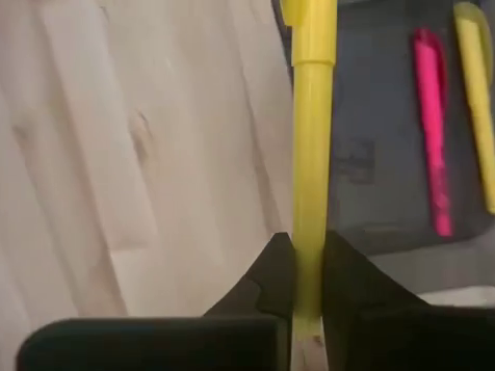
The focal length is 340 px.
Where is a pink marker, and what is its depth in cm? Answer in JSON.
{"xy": [428, 50], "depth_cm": 21.3}
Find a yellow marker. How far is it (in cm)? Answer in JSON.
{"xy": [472, 27], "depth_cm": 20.4}
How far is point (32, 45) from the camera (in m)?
0.244
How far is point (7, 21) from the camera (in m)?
0.242
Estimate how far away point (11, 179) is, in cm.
26.7
